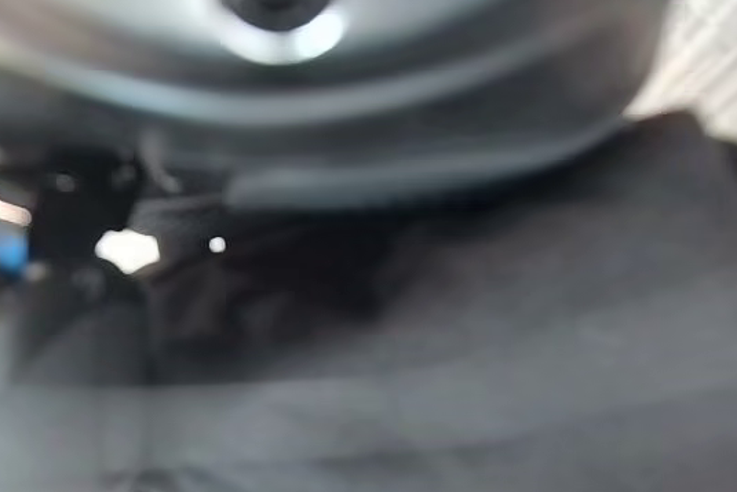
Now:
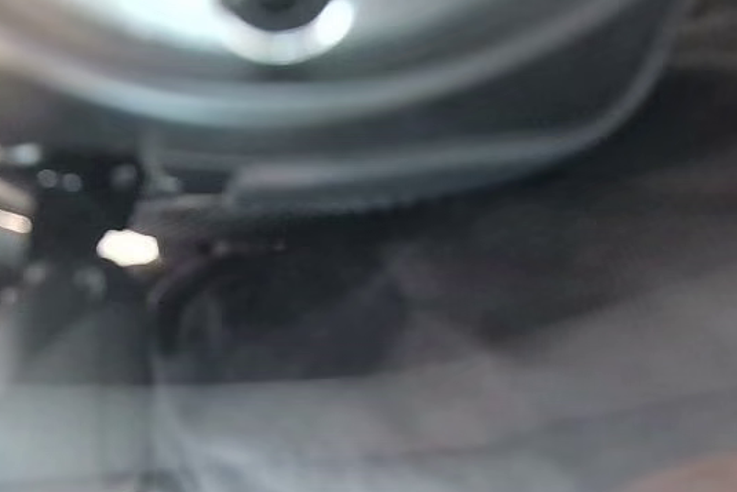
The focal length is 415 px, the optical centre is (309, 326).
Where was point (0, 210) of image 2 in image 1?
moved
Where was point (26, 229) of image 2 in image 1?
moved
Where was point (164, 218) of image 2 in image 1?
on the gripper
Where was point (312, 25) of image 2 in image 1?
moved
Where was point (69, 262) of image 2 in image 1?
on the gripper
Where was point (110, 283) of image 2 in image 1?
on the gripper
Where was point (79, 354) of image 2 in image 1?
on the gripper
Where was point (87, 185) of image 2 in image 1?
on the gripper
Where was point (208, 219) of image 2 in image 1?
on the gripper
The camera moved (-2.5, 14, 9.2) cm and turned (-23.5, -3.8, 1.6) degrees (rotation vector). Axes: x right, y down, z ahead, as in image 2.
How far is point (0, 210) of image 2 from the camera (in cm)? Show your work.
Match in image 1: it moved, so can't triangulate
Estimated depth ≈ 6.2 cm
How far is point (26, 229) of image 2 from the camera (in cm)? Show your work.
Match in image 1: it moved, so can't triangulate
Estimated depth ≈ 6.1 cm
